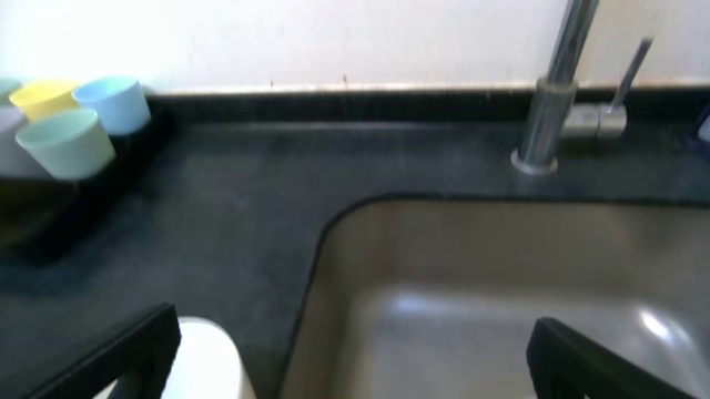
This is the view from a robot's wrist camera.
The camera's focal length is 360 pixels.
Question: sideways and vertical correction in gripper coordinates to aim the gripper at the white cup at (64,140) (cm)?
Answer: 29.6 centimetres to the left, then 4.0 centimetres down.

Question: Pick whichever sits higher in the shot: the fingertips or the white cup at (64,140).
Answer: The white cup at (64,140).

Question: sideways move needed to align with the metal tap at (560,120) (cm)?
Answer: 19.9 centimetres to the right.

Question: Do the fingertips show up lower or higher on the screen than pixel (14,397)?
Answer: Higher.

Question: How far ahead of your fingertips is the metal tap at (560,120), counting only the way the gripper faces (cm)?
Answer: Approximately 28.7 centimetres.

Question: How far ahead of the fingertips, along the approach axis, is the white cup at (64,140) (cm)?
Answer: Approximately 27.4 centimetres.

